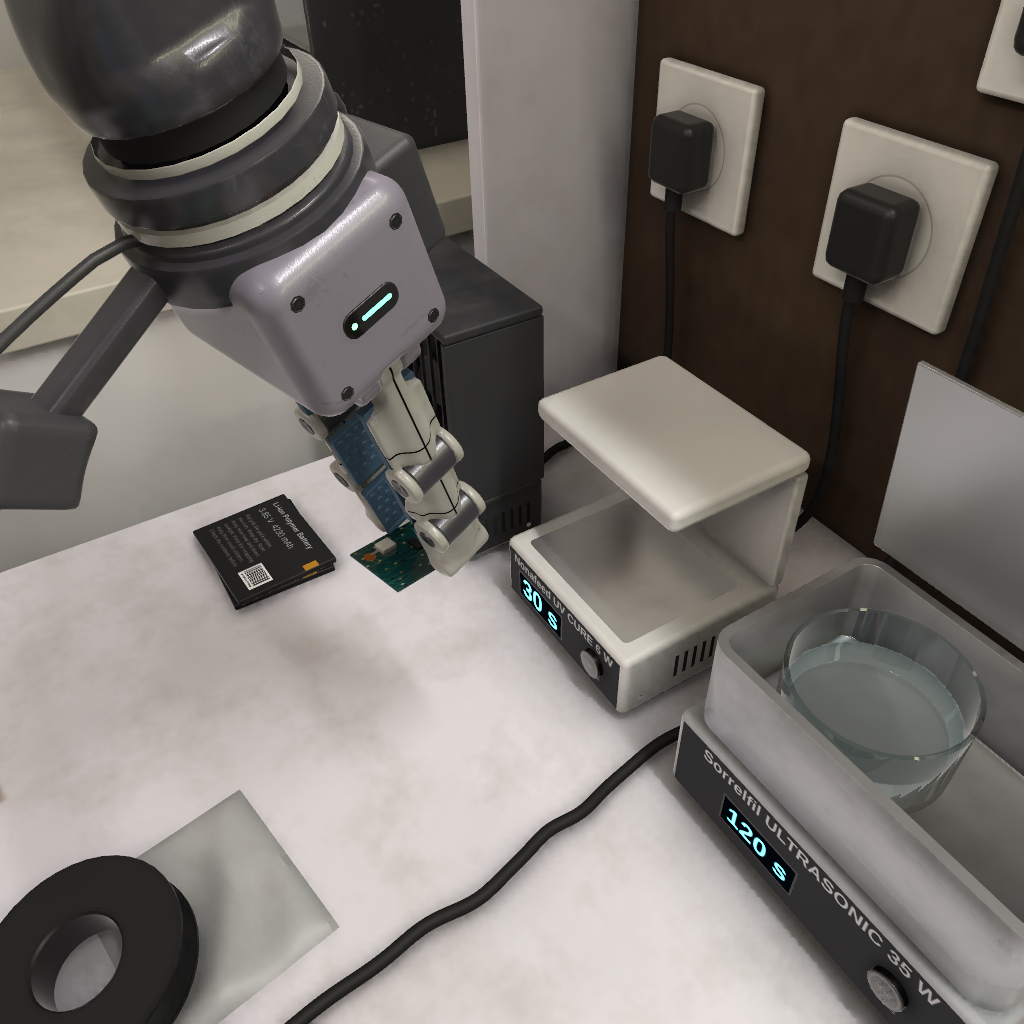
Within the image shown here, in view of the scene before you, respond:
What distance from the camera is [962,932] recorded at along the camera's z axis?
288 mm

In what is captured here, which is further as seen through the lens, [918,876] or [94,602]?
[94,602]

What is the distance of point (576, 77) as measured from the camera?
0.549 m

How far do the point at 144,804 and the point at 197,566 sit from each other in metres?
0.168

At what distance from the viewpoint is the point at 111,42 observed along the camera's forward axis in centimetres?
17.4

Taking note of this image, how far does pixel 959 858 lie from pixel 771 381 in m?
0.313

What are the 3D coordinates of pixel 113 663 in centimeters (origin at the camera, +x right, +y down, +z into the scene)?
(-22.5, 8.5, 49.5)

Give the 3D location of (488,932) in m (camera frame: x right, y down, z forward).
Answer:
(-0.010, 0.180, 0.376)

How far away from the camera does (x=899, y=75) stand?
0.412m

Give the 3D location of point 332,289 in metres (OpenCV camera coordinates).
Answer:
(-0.044, -0.055, 0.218)

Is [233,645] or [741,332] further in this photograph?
[741,332]

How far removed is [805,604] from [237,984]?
0.936 ft

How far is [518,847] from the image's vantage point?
40.5cm

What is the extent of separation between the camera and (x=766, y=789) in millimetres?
362

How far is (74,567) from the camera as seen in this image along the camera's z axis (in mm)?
556

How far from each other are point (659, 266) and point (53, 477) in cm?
48.6

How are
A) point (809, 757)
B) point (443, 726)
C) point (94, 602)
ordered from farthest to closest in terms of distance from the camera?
point (94, 602)
point (443, 726)
point (809, 757)

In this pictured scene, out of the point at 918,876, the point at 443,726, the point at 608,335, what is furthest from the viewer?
the point at 608,335

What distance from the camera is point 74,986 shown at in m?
0.364

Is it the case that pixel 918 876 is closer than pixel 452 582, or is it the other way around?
pixel 918 876

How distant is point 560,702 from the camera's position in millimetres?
467

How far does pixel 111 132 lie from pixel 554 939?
33.8 cm

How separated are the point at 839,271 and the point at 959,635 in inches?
8.30
